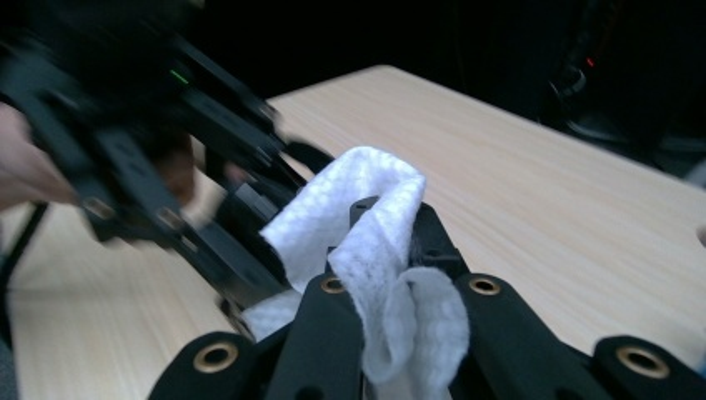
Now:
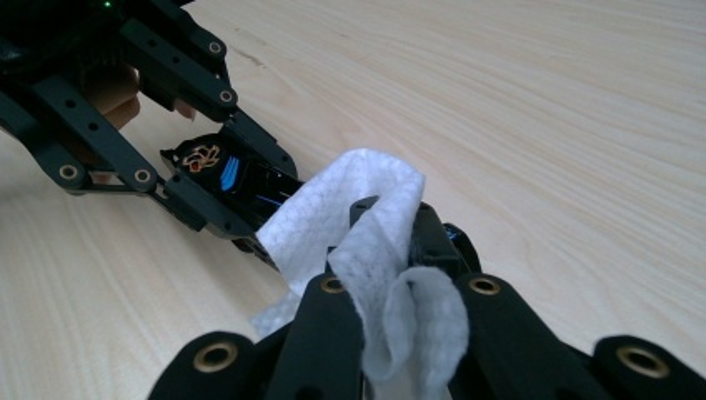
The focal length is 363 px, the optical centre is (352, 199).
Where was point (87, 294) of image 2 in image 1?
[146, 364]
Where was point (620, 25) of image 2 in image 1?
[570, 185]
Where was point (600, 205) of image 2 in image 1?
hidden
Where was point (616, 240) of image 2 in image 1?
hidden
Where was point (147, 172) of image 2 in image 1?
moved
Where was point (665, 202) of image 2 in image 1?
[588, 339]
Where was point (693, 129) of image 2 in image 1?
[613, 281]
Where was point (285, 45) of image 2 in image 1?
hidden
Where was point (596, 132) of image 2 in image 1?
[545, 274]
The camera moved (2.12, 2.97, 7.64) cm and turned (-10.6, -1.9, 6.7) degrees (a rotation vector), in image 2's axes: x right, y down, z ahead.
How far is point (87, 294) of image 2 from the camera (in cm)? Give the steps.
Same point in image 1: (146, 364)
Lens distortion: small
Without the rotation = (146, 364) rotated by (10.6, 1.9, -6.7) degrees = (190, 306)
Disparity in x = 190 - 87 = 103 px
Pixels from centre = 190 - 352 = -162 px
Depth = (focal length * move right - pixels from centre * move ahead) / disparity = (363 * 2.12 - (-162) * 7.64) / 103 = (769.56 - (-1237.68)) / 103 = 2007.24 / 103 = 19.5 cm
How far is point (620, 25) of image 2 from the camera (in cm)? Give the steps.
Same point in image 1: (570, 185)
Lens distortion: small
Without the rotation = (570, 185) rotated by (10.6, 1.9, -6.7) degrees = (587, 88)
Disparity in y = 88 - 25 = 63 px
Pixels from centre = 88 - 199 = -111 px
Depth = (focal length * move down - pixels from centre * move ahead) / disparity = (363 * 2.97 - (-111) * 7.64) / 63 = (1078.11 - (-848.04)) / 63 = 1926.15 / 63 = 30.6 cm
